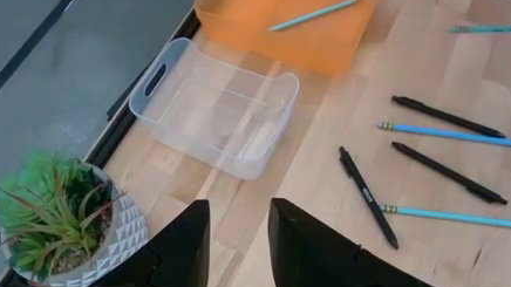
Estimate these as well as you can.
Depth of the pale teal pencil located at x=392, y=209 from the viewer? -> 19 inches
The black pen located at x=347, y=162 on the left side of the tool? -> no
I want to know how far the black pen located at x=347, y=162 is from the camera. -> 20 inches
